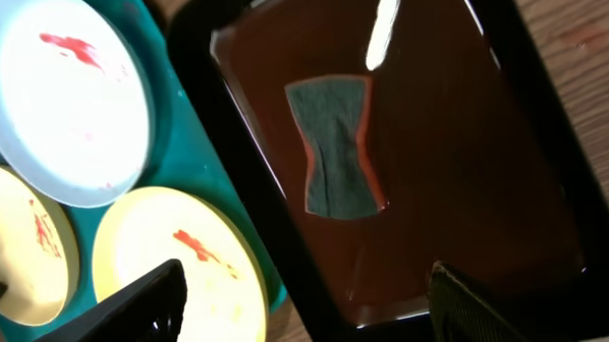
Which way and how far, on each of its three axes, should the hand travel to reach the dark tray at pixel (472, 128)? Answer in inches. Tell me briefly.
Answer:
Go 4.0 inches to the right, 0.1 inches up and 4.8 inches forward.
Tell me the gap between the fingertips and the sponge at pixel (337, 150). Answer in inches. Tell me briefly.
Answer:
4.8 inches from the fingertips.
